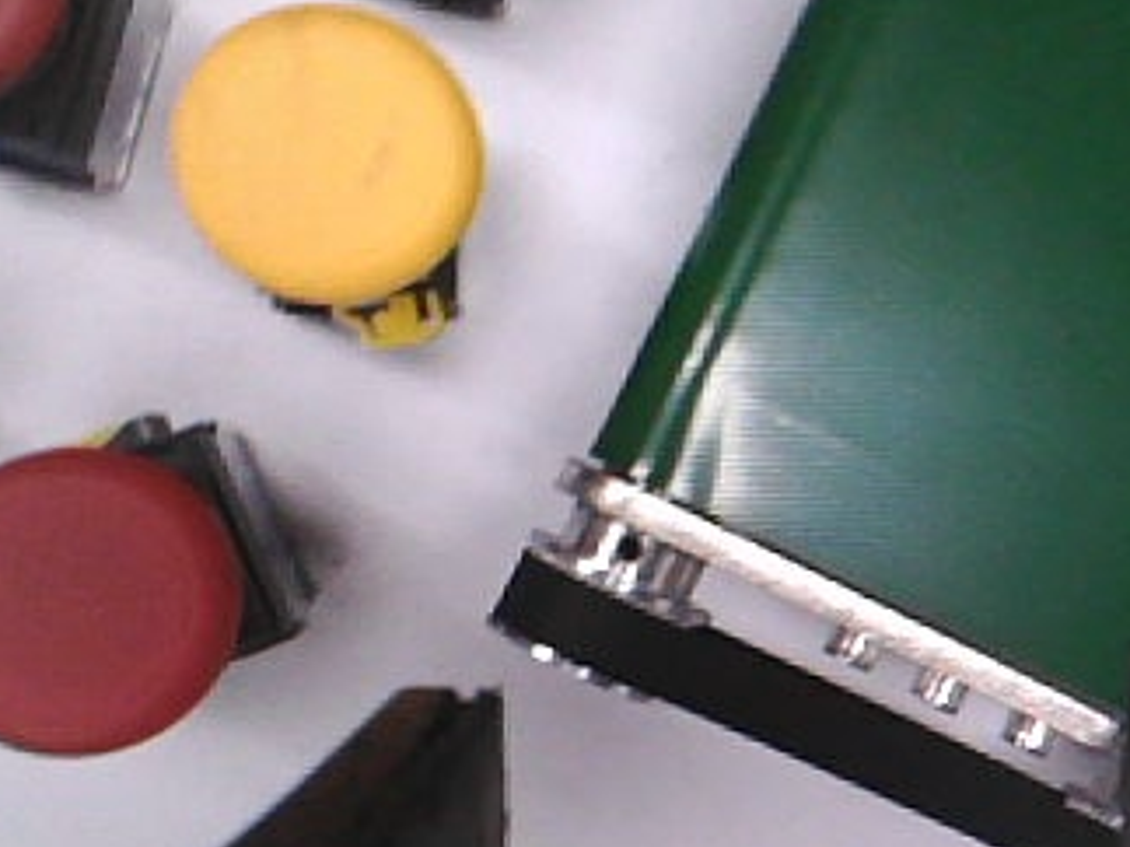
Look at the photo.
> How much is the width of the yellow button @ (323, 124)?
38 millimeters
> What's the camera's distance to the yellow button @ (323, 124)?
217 millimeters
